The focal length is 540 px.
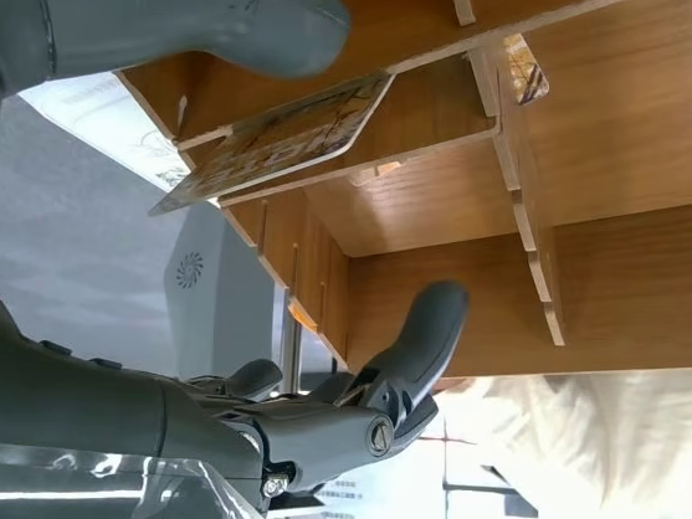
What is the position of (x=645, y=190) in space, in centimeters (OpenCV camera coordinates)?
(11.4, -2.6, 20.9)

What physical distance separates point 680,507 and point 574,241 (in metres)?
0.615

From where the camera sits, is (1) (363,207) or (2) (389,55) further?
(1) (363,207)

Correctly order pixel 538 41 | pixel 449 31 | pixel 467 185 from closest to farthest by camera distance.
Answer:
pixel 449 31 < pixel 538 41 < pixel 467 185

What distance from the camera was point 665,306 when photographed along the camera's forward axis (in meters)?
0.200

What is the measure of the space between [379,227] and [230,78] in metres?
0.106

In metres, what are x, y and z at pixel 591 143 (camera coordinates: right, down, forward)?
(0.088, -0.042, 0.198)

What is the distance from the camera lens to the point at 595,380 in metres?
0.678

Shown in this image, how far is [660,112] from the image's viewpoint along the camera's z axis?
184 millimetres

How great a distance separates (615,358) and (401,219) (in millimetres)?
103

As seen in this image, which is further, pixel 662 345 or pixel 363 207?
pixel 363 207

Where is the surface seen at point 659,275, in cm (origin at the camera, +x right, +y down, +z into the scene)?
(11.7, 0.6, 20.5)

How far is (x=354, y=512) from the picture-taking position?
4.956 m

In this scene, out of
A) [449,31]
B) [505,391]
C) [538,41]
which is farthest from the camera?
[505,391]

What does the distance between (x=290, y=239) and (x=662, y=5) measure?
148mm

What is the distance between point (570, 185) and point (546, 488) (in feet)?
1.905

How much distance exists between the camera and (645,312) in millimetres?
202

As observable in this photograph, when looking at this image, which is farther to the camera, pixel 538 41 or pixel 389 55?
pixel 538 41

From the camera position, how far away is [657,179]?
0.670ft

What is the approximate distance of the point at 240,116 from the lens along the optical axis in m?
0.160

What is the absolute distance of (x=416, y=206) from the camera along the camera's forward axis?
23.8 cm

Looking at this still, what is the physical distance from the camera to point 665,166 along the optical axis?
0.656 ft

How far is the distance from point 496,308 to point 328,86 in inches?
5.02
